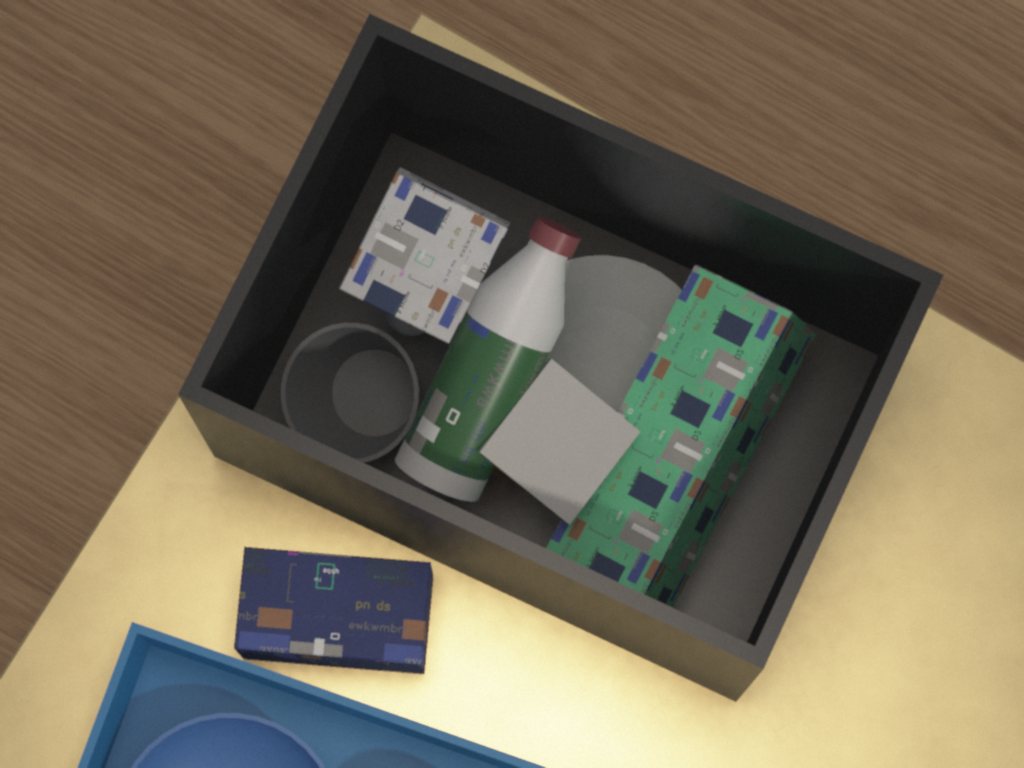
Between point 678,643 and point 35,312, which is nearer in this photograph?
point 678,643

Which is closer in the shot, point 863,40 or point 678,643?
point 678,643

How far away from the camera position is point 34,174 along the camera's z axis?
2.776 m

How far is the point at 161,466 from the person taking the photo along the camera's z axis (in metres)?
1.995

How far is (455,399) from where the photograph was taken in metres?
1.843

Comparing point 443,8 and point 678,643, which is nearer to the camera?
point 678,643

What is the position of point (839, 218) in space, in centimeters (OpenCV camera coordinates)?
(30.1, -15.2, 276.8)

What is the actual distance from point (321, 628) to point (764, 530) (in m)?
0.304

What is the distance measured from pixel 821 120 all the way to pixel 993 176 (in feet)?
0.546

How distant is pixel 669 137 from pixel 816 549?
1.072m

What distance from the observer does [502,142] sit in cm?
192.7

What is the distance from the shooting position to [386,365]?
198.8cm

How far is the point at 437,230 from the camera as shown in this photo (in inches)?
72.36

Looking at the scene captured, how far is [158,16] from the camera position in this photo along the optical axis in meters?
2.805

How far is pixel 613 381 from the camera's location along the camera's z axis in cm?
197.9

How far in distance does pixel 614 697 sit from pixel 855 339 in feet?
0.935

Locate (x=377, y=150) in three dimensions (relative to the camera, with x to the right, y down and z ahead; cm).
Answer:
(-9.0, -15.6, 201.3)

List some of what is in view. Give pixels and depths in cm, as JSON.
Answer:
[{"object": "box", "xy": [334, 610], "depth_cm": 190.4}]
